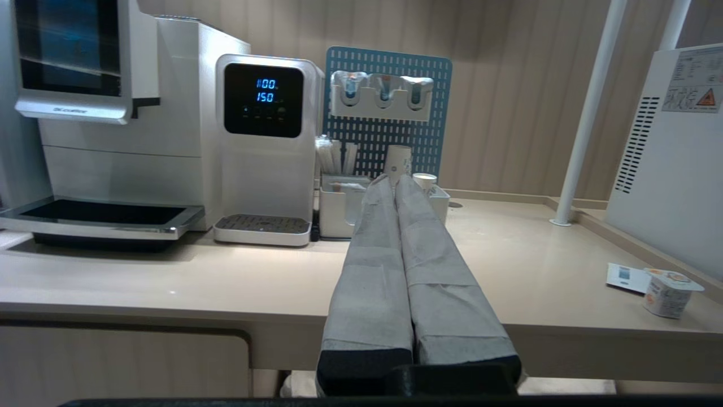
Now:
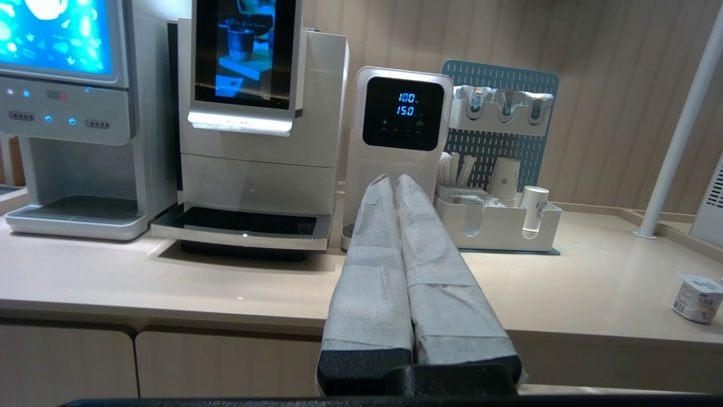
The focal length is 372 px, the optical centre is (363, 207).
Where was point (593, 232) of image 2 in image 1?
[507, 221]
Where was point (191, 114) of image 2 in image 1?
[19, 103]
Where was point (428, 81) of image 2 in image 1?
[287, 67]
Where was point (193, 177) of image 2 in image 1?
[58, 169]
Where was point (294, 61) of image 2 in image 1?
[122, 47]
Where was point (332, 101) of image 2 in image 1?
[190, 89]
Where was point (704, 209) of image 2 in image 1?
[613, 195]
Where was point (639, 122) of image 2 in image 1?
[560, 109]
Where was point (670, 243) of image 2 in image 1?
[583, 230]
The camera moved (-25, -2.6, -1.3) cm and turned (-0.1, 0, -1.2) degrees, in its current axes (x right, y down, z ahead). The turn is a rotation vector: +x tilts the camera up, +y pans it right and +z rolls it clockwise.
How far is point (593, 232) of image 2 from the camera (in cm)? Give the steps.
Same point in image 1: (507, 221)
Lens distortion: small
Corrected for the turn = (507, 221) rotated by (0.1, 0, 1.2) degrees = (507, 223)
Parallax in x = 507 - 593 = -86 px
Pixels from centre = 507 - 363 = 144 px
Depth = (focal length * move right - pixels from centre * move ahead) / parallax = (372 * (-25) - 144 * (-1.3)) / (-86) = (-9300 - (-187.2)) / (-86) = -9112.8 / (-86) = 106.0 cm
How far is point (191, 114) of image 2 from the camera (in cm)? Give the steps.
Same point in image 1: (19, 103)
Lens distortion: small
Corrected for the turn = (19, 103) rotated by (0.1, 0, 1.2) degrees = (21, 95)
Parallax in x = 21 - 191 = -170 px
Pixels from centre = 21 - 363 = -342 px
Depth = (focal length * move right - pixels from centre * move ahead) / parallax = (372 * (-25) - (-342) * (-1.3)) / (-170) = (-9300 - 444.6) / (-170) = -9744.6 / (-170) = 57.3 cm
